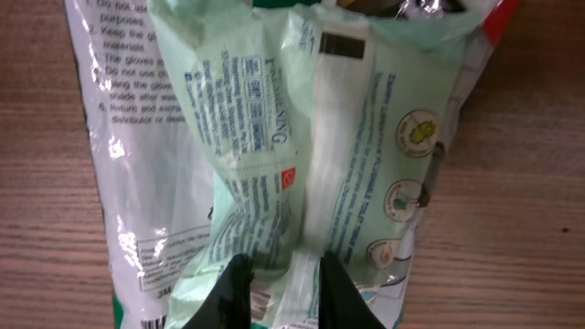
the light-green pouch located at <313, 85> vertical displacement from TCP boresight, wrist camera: up by 5.7 centimeters
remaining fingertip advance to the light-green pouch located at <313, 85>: 0.6 centimeters
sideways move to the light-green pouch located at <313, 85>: right by 0.6 centimeters
